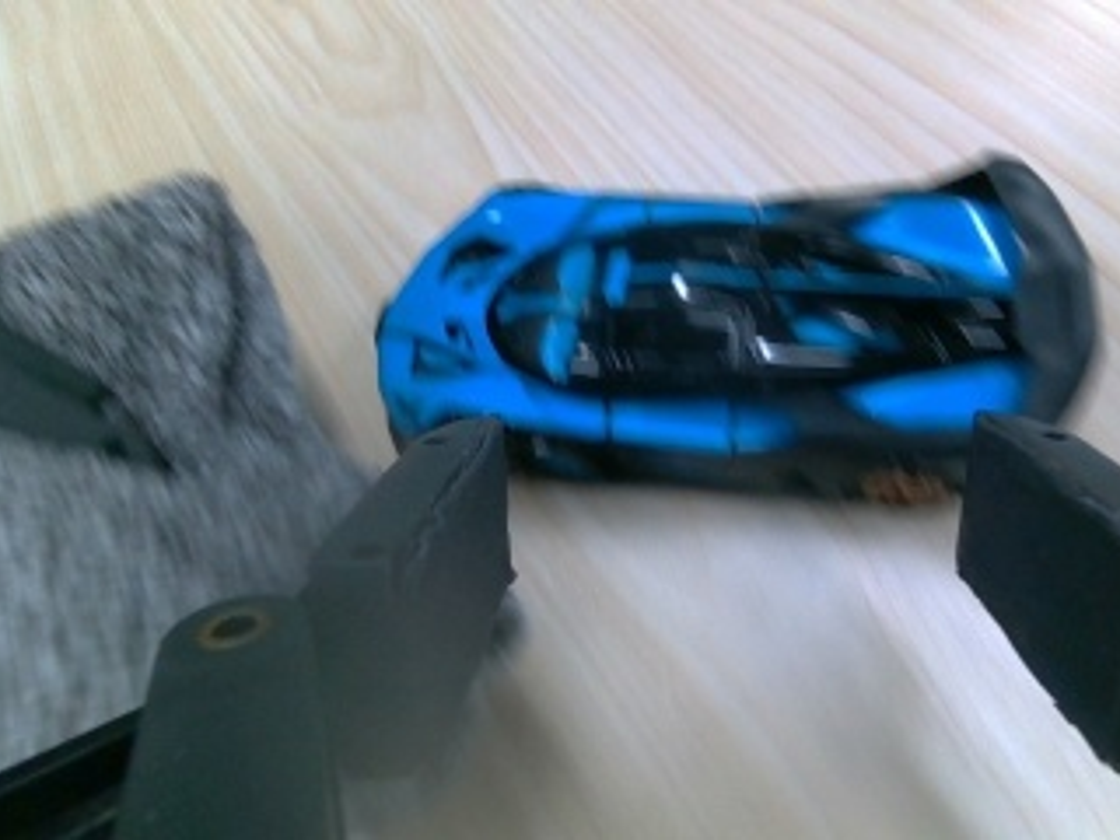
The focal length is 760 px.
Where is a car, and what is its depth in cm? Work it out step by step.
Location: (719, 344)
Edges: (380, 360), (1097, 319)
Apparent size = sqrt((1097 - 380)^2 + (360 - 319)^2) = 718 px
Physical size ≈ 14.8 cm
Depth = focal length * physical size / apparent size = 760 * 14.8 / 718 = 15.7 cm
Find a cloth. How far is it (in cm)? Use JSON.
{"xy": [96, 474], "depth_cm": 12.2}
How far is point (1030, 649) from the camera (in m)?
0.09
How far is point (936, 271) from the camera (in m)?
0.15
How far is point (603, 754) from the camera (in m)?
0.15
